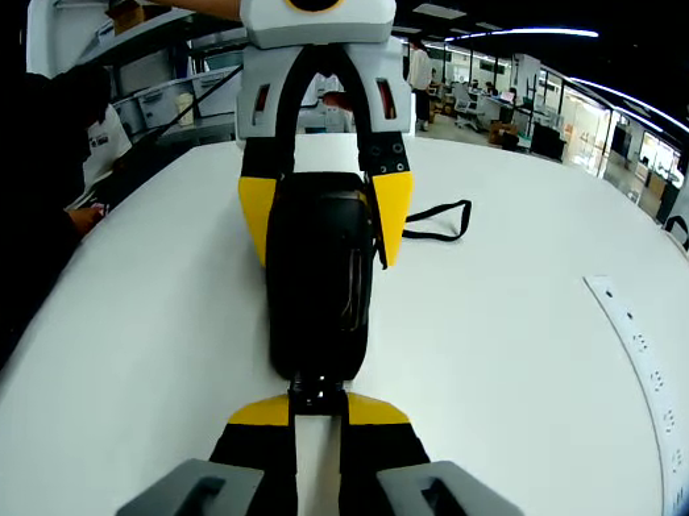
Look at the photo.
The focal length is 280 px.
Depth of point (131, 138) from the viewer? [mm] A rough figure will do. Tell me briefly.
Looks like 1084 millimetres.
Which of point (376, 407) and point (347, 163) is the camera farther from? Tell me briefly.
That would be point (347, 163).
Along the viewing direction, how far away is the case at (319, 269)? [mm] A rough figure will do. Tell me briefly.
Approximately 101 millimetres.
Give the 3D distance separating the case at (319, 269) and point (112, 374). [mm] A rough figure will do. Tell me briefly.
Around 151 millimetres.
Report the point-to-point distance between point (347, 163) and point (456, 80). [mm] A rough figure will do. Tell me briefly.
Just about 6093 millimetres.
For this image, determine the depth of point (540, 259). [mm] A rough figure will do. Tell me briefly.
The camera is 219 millimetres from point (540, 259).
